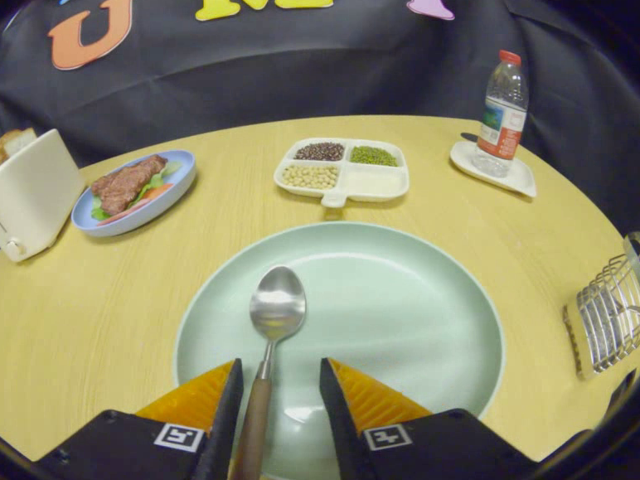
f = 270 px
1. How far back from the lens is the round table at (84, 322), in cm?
Roughly 16.0 cm.
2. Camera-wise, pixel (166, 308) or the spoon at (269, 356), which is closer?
The spoon at (269, 356).
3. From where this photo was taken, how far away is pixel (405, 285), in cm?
Roughly 19.2 cm.
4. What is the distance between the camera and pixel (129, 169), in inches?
Roughly 12.0 in.
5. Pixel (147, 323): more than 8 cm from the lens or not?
Yes.
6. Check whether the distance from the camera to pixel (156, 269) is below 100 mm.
No.
